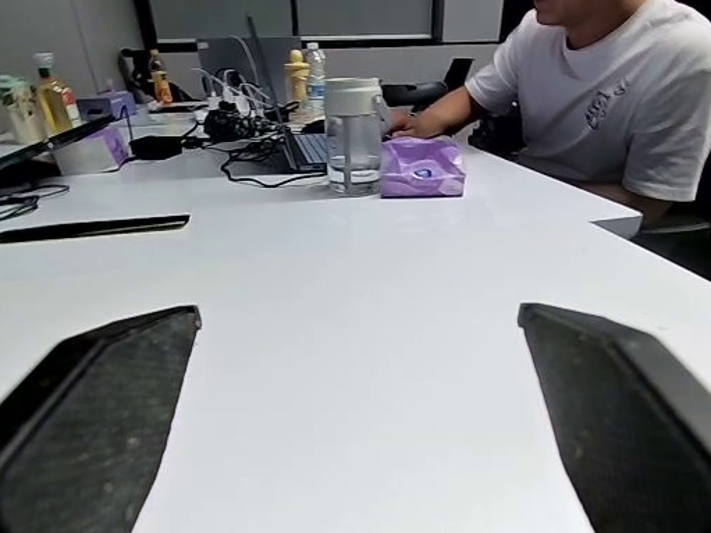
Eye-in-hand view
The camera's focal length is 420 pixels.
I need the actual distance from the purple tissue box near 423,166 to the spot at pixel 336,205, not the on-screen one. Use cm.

13.4 cm

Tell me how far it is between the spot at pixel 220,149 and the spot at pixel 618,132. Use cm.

77.8 cm

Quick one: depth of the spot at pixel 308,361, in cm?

28.1 cm

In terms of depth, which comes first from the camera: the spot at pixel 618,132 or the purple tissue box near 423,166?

the purple tissue box near 423,166

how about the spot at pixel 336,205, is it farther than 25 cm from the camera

yes

